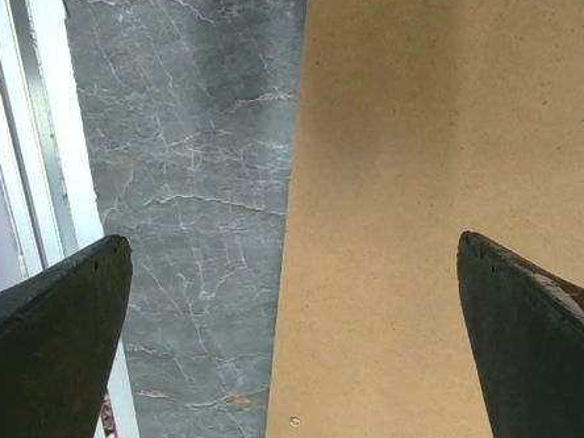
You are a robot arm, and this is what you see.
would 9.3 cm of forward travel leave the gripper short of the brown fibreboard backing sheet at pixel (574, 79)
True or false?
False.
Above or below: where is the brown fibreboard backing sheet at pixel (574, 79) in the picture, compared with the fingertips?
Above.
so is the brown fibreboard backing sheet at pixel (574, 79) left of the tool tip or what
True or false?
False.
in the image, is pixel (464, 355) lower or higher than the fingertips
Lower.
